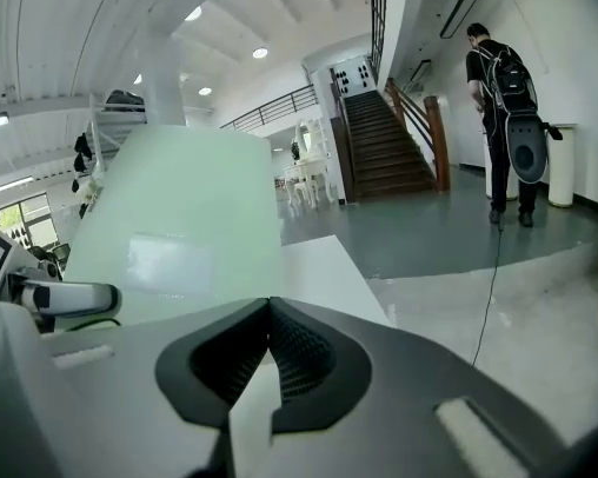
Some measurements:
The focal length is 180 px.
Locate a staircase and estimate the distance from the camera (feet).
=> (384, 148), 9.9 feet
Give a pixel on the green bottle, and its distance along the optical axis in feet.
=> I can't tell, because I don't see any green bottle.
